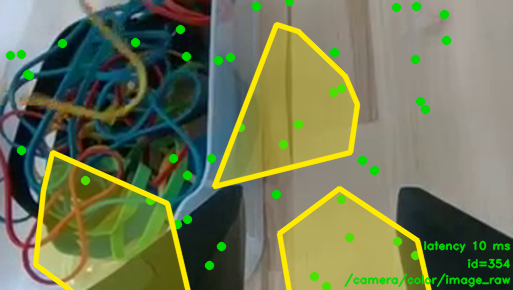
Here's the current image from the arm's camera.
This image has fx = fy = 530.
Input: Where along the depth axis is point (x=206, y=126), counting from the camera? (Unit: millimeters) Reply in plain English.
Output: The distance between the lens and point (x=206, y=126) is 249 millimetres.
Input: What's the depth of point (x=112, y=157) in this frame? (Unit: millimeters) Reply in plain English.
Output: Looking through the camera, point (x=112, y=157) is about 260 millimetres away.
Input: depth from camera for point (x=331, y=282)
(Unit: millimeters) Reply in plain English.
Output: The camera is separated from point (x=331, y=282) by 230 millimetres.
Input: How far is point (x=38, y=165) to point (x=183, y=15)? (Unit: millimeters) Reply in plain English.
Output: The straight-line distance between point (x=38, y=165) and point (x=183, y=15) is 107 millimetres.
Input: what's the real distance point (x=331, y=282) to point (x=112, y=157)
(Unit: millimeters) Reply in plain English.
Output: Between point (x=331, y=282) and point (x=112, y=157), the distance is 118 millimetres.
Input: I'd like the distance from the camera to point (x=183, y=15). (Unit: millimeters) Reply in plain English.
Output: Seen from the camera, point (x=183, y=15) lies at a depth of 263 millimetres.
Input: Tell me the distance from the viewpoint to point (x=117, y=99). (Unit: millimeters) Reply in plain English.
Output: The z-distance from the camera to point (x=117, y=99) is 265 millimetres.
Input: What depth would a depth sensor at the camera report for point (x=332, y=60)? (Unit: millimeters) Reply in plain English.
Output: The camera is separated from point (x=332, y=60) by 267 millimetres.
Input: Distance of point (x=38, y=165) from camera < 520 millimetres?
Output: Yep
